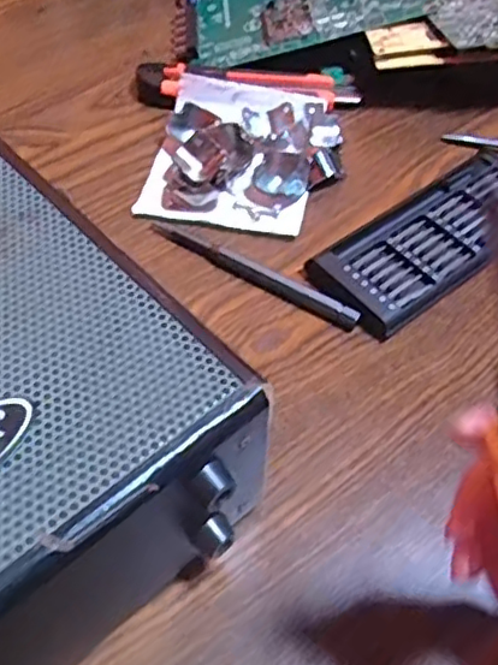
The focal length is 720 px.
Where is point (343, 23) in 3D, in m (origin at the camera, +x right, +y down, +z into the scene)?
(0.068, -0.223, 0.509)

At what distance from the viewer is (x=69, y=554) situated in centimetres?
22.1

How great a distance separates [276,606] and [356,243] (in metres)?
0.21

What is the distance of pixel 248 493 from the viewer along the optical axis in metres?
0.31

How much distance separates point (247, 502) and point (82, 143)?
0.934ft

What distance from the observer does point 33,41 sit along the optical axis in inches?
21.63

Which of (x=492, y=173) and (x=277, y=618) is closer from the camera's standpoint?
(x=277, y=618)

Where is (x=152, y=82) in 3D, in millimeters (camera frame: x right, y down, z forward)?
(-68, -175, 491)

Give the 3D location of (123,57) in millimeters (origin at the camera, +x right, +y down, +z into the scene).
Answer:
(-98, -214, 545)

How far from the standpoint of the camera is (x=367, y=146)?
48.6 cm

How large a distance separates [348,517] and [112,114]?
0.32m

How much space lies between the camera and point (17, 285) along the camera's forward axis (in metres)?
0.28

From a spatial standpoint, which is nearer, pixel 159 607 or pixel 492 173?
pixel 159 607

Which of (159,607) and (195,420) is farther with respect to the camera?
(159,607)

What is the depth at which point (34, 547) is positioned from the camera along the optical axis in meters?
0.22

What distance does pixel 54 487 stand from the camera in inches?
9.11

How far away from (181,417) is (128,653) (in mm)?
111

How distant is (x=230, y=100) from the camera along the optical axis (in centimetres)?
48.4

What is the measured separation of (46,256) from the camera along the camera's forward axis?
0.29 meters

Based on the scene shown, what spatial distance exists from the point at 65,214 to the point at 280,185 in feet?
0.60

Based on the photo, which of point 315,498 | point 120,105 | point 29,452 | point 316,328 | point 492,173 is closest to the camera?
point 29,452

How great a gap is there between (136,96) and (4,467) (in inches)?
13.49

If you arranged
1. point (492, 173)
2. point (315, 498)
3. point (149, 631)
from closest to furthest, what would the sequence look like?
1. point (149, 631)
2. point (315, 498)
3. point (492, 173)
